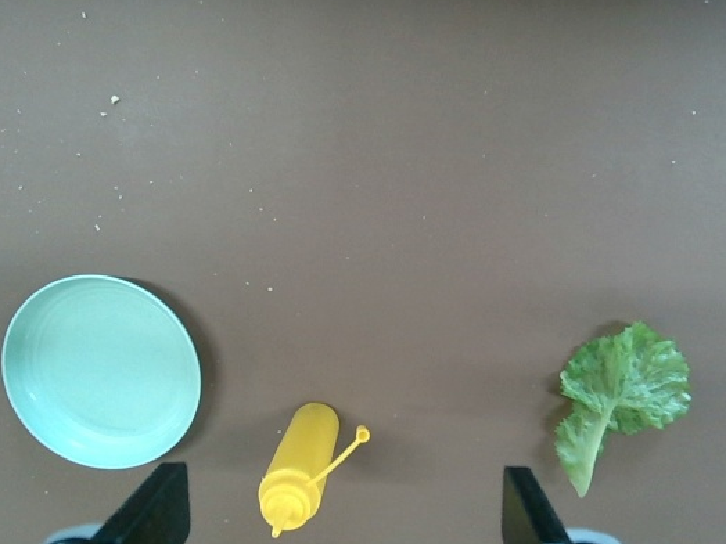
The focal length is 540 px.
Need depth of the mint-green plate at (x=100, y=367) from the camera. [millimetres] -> about 541 millimetres
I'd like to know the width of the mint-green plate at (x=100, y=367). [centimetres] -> about 19.8 centimetres
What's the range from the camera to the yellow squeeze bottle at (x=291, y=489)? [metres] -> about 0.398 metres
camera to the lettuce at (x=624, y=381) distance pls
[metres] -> about 0.506 metres
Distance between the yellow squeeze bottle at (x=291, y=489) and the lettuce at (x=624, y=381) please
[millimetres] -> about 321 millimetres
